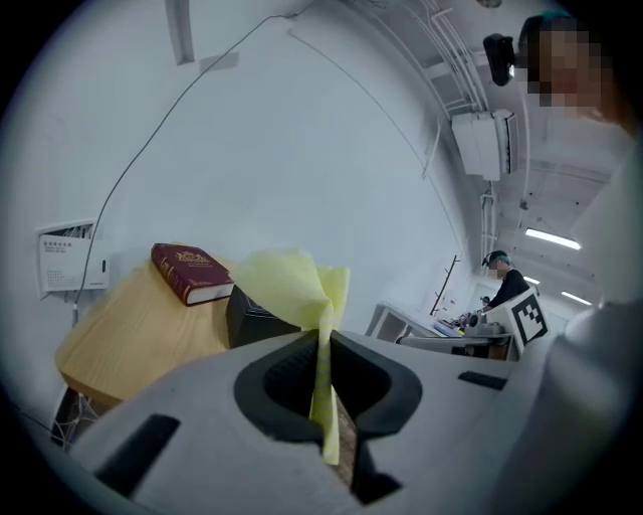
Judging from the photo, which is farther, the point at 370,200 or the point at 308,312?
the point at 370,200

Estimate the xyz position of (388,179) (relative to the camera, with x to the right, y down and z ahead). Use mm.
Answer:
(504, -583, 1014)

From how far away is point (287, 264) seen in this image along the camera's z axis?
120 mm

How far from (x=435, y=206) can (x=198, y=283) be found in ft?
6.75

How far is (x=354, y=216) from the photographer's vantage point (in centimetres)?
94.4

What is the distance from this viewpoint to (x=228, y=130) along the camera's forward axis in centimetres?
50.3

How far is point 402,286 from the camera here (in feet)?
4.67

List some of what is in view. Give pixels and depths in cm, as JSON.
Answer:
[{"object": "box", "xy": [252, 316], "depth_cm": 20.4}, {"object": "cloth", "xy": [292, 293], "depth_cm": 11.1}]

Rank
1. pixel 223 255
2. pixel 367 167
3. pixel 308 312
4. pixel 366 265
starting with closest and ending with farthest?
pixel 308 312, pixel 223 255, pixel 367 167, pixel 366 265

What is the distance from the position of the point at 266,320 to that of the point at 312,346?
15.5cm

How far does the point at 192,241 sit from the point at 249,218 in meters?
0.28

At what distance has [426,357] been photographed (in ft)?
0.17

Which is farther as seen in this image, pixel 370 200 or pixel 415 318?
pixel 415 318

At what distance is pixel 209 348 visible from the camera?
0.19 metres

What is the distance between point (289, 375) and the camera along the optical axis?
0.215 feet

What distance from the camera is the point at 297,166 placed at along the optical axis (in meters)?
0.71

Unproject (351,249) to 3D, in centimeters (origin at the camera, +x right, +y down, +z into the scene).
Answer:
(20.0, -4.7, 99.5)

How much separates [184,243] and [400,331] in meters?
2.31
